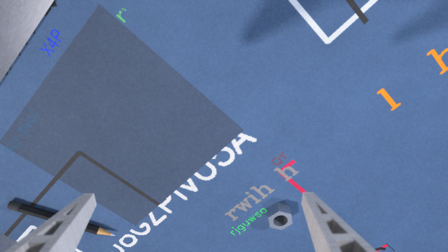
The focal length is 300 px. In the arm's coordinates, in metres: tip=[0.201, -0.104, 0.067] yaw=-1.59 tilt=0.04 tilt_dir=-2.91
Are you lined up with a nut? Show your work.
Nut: at (281, 220)
Going straight down, the gripper lands at: (207, 102)
Offset right in the picture ≈ 0.061 m
Offset up in the picture ≈ -0.109 m
Picture right, in the arm's axes = (cos(yaw), sin(yaw)) = (cos(-1.59), sin(-1.59)) = (-0.019, -1.000)
Picture up, in the arm's axes = (-sin(yaw), cos(yaw)) = (1.000, -0.019)
Move = offset right × picture right + offset up × picture up = 0.061 × (-0.019, -1.000) + (-0.109) × (1.000, -0.019) = (-0.110, -0.059) m
New position = tip + move = (0.201, -0.104) + (-0.110, -0.059) = (0.091, -0.163) m
Distance to move = √((-0.110)² + (-0.059)²) = 0.125 m
Lined up (within 0.02 m)? 0.125 ≥ 0.02, so no
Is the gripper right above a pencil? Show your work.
Pencil: at (48, 214)
Going straight down, the gripper lands at: (207, 102)
Offset right in the picture ≈ -0.135 m
Offset up in the picture ≈ -0.100 m
Picture right, in the arm's axes = (cos(yaw), sin(yaw)) = (cos(-1.59), sin(-1.59)) = (-0.019, -1.000)
Picture up, in the arm's axes = (-sin(yaw), cos(yaw)) = (1.000, -0.019)
Move = offset right × picture right + offset up × picture up = -0.135 × (-0.019, -1.000) + (-0.100) × (1.000, -0.019) = (-0.097, 0.137) m
New position = tip + move = (0.201, -0.104) + (-0.097, 0.137) = (0.104, 0.033) m
Distance to move = √((-0.097)² + 0.137²) = 0.168 m
Lined up (within 0.02 m)? 0.168 ≥ 0.02, so no
